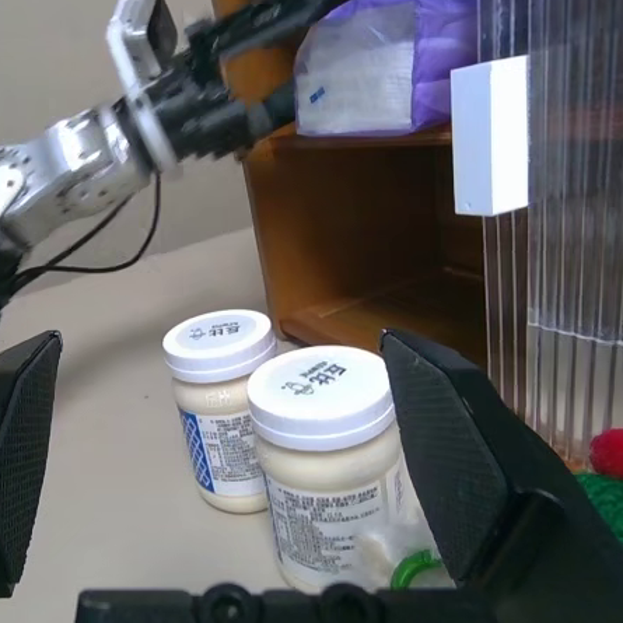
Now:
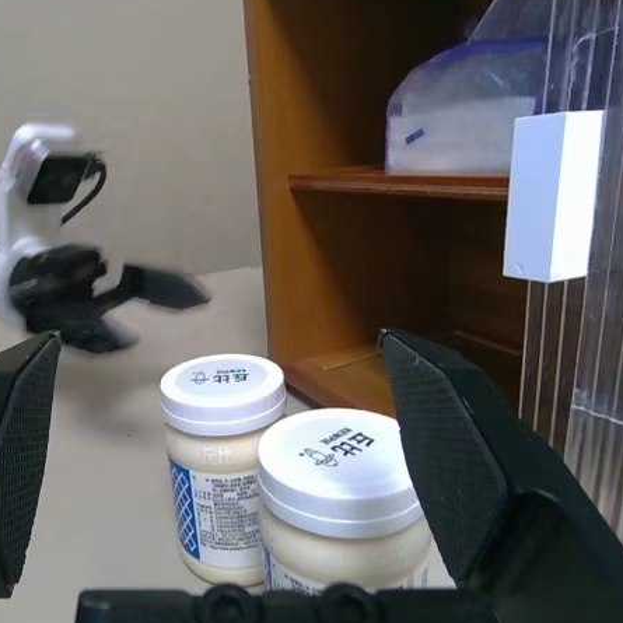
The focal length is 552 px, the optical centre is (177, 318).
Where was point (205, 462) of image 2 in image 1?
[208, 406]
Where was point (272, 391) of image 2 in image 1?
[260, 338]
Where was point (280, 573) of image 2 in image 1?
[275, 488]
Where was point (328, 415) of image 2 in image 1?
[309, 352]
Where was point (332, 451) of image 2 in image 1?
[310, 382]
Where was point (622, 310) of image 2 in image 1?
[559, 233]
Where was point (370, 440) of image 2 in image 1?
[342, 369]
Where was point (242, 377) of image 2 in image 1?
[234, 329]
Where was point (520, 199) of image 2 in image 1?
[461, 145]
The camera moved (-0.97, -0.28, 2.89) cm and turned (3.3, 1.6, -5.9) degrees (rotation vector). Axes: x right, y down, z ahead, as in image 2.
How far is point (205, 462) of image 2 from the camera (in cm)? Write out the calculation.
In image 1: (208, 406)
Lens distortion: small
With the camera's turn undone = (208, 406) rotated by (-3.3, -1.6, 5.9) degrees = (182, 441)
Parallax in x = 182 - 205 = -23 px
Pixels from centre = 182 - 177 = 5 px
Depth = (focal length × move right - pixels from centre × move ahead) / parallax = (552 × (-0.97) - 5 × 2.89) / (-23) = (-535.44 - 14.45) / (-23) = -549.89 / (-23) = 23.9 cm
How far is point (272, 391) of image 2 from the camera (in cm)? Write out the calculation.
In image 1: (260, 338)
Lens distortion: small
With the camera's turn undone = (260, 338) rotated by (-3.3, -1.6, 5.9) degrees = (241, 377)
Parallax in x = 241 - 272 = -31 px
Pixels from centre = 241 - 177 = 64 px
Depth = (focal length × move right - pixels from centre × move ahead) / parallax = (552 × (-0.97) - 64 × 2.89) / (-31) = (-535.44 - 184.96) / (-31) = -720.4 / (-31) = 23.2 cm
